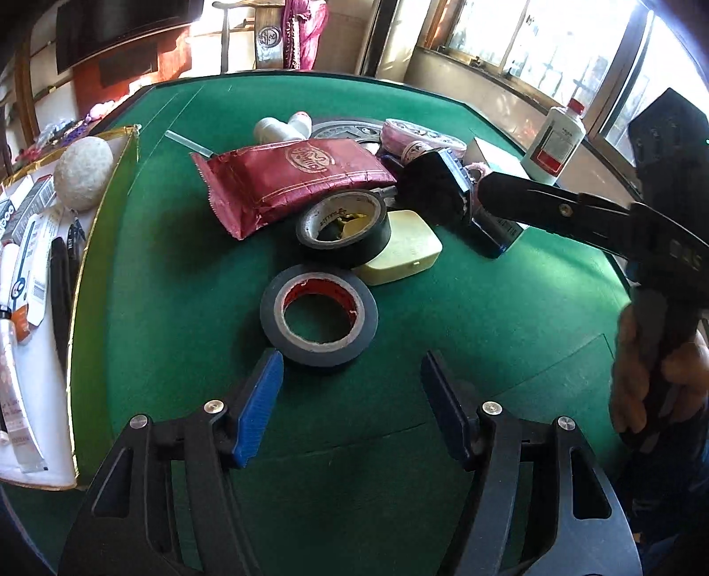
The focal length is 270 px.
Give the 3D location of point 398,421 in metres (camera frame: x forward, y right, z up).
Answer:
(0.130, 0.025, -0.069)

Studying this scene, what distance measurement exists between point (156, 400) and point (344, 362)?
103 millimetres

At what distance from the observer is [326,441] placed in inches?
4.66

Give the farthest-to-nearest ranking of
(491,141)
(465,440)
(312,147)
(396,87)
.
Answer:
(396,87) > (491,141) > (312,147) > (465,440)

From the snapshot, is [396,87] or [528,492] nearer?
[528,492]

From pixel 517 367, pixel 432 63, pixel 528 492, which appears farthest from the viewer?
pixel 432 63

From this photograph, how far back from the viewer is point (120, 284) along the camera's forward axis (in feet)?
0.446

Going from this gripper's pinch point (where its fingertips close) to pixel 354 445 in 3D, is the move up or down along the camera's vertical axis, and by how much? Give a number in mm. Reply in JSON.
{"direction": "down", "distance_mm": 42}

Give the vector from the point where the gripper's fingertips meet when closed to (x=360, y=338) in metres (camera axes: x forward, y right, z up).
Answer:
(0.005, 0.005, 0.011)

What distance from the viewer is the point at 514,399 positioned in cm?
14.8

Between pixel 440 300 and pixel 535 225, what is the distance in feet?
0.309

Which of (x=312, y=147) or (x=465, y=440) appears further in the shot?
(x=312, y=147)

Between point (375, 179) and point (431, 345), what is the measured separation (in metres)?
0.136

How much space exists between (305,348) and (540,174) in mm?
490

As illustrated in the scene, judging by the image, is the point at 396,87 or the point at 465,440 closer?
the point at 465,440

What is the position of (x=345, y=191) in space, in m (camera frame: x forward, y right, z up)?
(0.178, -0.004, 0.067)

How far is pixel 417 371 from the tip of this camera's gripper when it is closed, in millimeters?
43

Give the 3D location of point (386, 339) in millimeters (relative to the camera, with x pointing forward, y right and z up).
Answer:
(157, 20, -29)

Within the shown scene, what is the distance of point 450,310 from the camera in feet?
0.581

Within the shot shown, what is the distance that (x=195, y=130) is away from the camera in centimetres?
25.8

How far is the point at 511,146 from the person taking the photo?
1.550 ft

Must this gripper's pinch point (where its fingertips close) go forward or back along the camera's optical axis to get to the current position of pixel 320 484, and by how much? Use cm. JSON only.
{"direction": "back", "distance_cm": 2.5}

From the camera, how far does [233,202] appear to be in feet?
0.515

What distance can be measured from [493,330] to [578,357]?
4.24 inches

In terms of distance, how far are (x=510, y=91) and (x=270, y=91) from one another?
136.2 cm

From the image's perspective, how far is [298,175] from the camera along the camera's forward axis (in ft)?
0.573

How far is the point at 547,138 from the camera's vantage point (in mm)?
322
